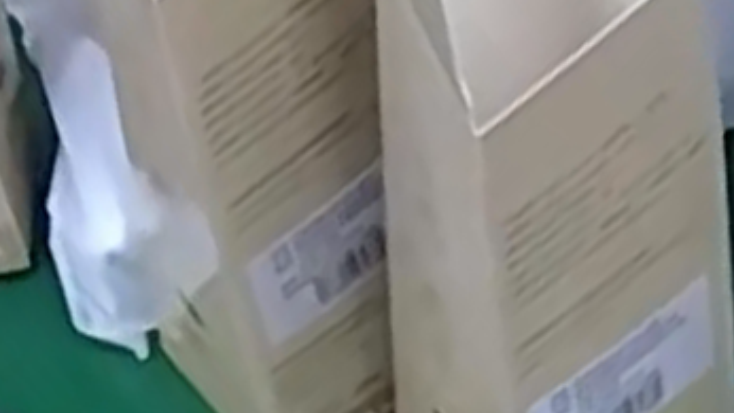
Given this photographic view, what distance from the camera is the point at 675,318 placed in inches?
13.62

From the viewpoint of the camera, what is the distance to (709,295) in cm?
34.9

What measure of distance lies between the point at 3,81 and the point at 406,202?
0.157 m

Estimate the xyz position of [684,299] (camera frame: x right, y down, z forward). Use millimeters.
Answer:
(65, 19, 345)

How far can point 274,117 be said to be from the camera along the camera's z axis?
34.3 cm

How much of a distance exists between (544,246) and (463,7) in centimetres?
7.0

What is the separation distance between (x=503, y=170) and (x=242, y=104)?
7.2 cm

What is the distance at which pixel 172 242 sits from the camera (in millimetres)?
448

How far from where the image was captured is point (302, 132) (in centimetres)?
35.1

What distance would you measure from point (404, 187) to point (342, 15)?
45mm

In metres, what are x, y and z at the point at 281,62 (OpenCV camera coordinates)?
(-0.017, -0.029, 0.338)

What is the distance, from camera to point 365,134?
0.363 meters

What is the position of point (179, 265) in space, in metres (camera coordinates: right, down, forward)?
(-0.050, 0.016, 0.455)

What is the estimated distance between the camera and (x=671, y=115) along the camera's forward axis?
0.312 m

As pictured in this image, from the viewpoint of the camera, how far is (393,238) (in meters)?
0.379

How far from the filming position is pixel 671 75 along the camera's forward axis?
12.02 inches

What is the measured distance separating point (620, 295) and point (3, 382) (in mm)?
228

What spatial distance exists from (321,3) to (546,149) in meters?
0.071
